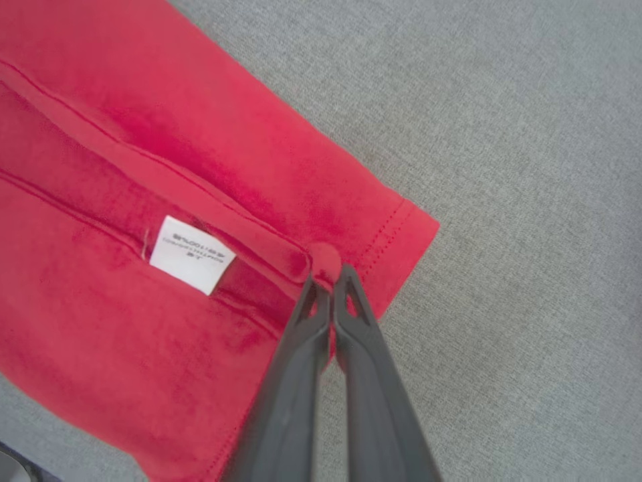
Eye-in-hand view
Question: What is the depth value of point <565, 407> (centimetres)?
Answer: Somewhere near 15cm.

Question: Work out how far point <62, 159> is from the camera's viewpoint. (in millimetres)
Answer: I'd say 138mm.

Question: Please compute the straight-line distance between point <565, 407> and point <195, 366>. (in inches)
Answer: It's about 7in.

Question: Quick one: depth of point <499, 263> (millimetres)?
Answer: Estimated at 156mm.

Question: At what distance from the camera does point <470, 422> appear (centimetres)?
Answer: Maybe 15cm.

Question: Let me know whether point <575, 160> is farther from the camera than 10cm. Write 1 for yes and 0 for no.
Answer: 1

